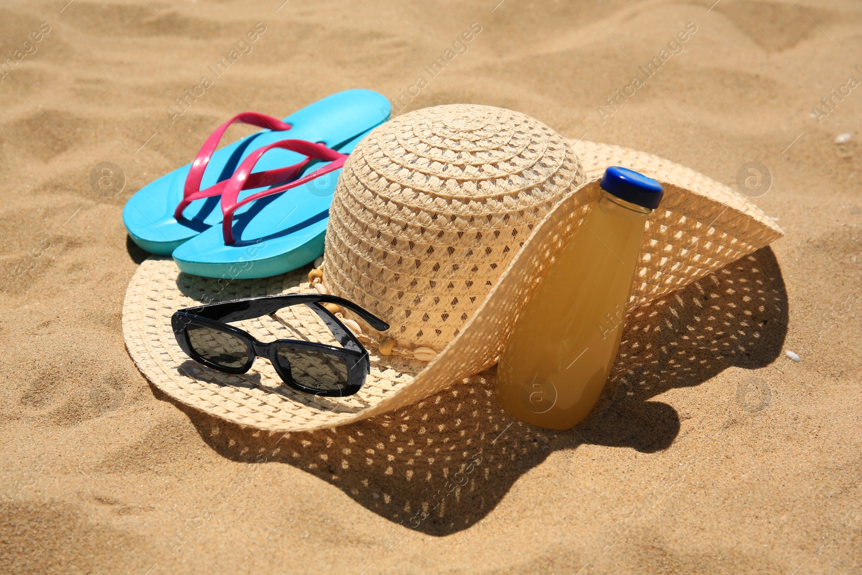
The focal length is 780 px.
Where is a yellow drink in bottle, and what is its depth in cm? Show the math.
Position in the image: (579, 311)
Edge pixels: (528, 422), (639, 174)
Apparent size = √((639 - 528)² + (422 - 174)²) = 272 px
Actual size ≈ 16.4 cm
Distance = focal length × actual size / apparent size = 780 × 16.4 / 272 = 47.0 cm
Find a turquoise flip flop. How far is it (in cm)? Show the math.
Position in the image: (213, 170)
Edge pixels: (127, 229), (381, 95)
Apparent size = √((381 - 127)² + (229 - 95)²) = 287 px
Actual size ≈ 24.9 cm
Distance = focal length × actual size / apparent size = 780 × 24.9 / 287 = 67.7 cm
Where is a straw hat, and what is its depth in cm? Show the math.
Position in the image: (439, 260)
Edge pixels: (133, 358), (702, 177)
Apparent size = √((702 - 133)² + (358 - 177)²) = 597 px
Actual size ≈ 37.9 cm
Distance = focal length × actual size / apparent size = 780 × 37.9 / 597 = 49.5 cm
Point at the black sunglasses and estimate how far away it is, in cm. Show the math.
Position in the image: (283, 353)
Edge pixels: (171, 324), (369, 360)
Apparent size = √((369 - 171)² + (360 - 324)²) = 201 px
Actual size ≈ 12.7 cm
Distance = focal length × actual size / apparent size = 780 × 12.7 / 201 = 49.3 cm
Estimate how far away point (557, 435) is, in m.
0.502
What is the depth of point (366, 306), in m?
0.512
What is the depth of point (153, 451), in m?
0.488
